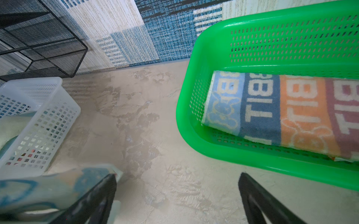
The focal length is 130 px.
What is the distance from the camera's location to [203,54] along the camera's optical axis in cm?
25.8

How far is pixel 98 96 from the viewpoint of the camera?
0.431 metres

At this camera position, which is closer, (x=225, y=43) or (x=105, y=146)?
(x=225, y=43)

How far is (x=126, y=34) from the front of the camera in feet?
1.301

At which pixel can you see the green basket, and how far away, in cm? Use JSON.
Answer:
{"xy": [272, 17], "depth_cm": 23.2}

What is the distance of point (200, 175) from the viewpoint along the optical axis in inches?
9.11

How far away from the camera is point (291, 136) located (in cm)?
19.5

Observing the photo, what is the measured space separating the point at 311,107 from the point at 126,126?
0.380 m

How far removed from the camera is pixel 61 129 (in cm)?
35.5

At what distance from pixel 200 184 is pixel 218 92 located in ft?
0.563

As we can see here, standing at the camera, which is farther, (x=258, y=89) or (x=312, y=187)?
(x=258, y=89)

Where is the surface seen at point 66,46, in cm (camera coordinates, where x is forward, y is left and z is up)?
(45.4, 40.2, 21.5)

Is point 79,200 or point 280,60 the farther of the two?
point 280,60

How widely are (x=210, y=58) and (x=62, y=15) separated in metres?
0.457

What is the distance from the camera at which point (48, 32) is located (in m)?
0.426

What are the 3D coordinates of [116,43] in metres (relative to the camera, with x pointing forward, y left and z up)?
(0.426, 0.204, 0.211)

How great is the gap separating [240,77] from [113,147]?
1.100 ft

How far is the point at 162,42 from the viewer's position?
1.312 feet
